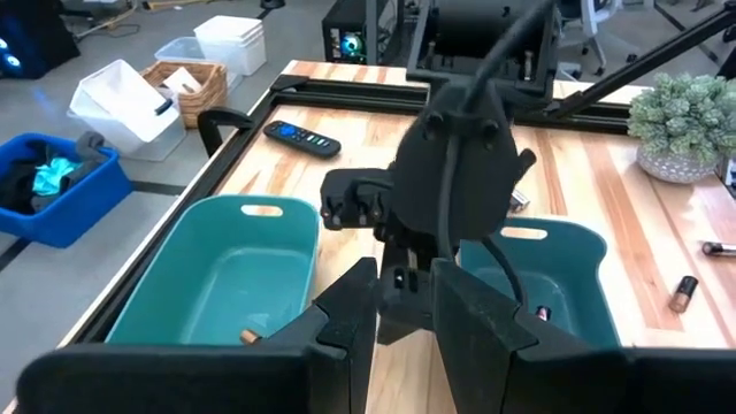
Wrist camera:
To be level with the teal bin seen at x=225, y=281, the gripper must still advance 276 mm.
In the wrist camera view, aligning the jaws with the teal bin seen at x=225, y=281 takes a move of 178 mm left and 166 mm down.
